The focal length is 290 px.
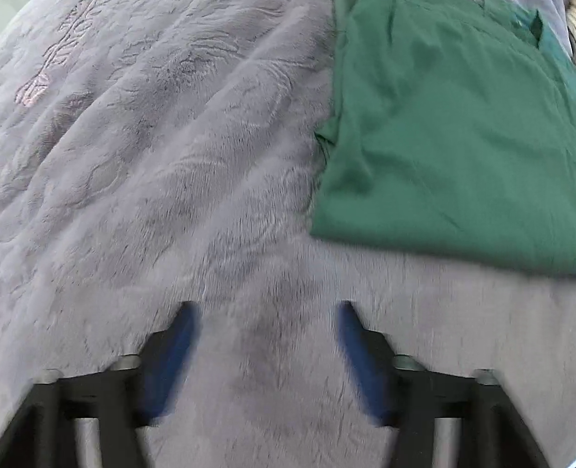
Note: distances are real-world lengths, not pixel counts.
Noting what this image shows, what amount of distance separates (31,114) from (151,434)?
0.385 metres

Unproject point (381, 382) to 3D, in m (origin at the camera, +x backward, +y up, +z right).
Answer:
(-0.071, -0.042, 0.027)

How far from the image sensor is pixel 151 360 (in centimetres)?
8.7

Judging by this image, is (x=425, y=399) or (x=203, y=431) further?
(x=203, y=431)

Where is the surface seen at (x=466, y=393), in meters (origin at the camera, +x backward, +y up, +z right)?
(-0.062, -0.046, 0.053)

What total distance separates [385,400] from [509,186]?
22.7 cm

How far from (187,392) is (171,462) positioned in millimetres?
70

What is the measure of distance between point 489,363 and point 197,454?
23.7 cm

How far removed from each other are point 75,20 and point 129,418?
51.3 centimetres

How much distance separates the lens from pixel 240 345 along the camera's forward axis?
18.5 cm

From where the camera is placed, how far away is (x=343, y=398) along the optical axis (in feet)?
0.571

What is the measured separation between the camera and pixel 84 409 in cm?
6.1

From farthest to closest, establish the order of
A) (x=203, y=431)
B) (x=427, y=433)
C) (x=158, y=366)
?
1. (x=203, y=431)
2. (x=158, y=366)
3. (x=427, y=433)

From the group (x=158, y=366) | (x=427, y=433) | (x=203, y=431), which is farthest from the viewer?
(x=203, y=431)

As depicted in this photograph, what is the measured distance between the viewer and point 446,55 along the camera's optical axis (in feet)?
0.707

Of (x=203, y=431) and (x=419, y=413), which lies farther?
(x=203, y=431)

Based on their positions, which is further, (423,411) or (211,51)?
(211,51)

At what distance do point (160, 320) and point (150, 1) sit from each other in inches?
14.93

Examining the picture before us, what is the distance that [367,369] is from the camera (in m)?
0.077

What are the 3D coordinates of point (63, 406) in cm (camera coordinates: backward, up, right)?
(-5.6, -5.5, -6.8)

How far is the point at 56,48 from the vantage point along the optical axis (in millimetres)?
245

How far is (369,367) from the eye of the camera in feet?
0.251

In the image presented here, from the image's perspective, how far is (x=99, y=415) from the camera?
57 millimetres
